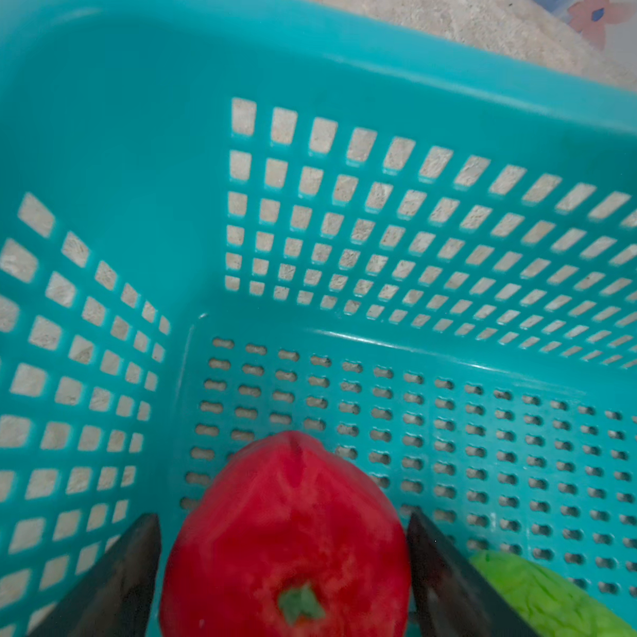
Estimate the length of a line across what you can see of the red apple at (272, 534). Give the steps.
Real size ≈ 5.4 cm
Edge pixels: (179, 534), (404, 534)
Size in pixels = 404 - 179 = 225 px
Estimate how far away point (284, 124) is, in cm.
9.2
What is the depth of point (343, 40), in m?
0.078
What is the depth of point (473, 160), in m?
0.097
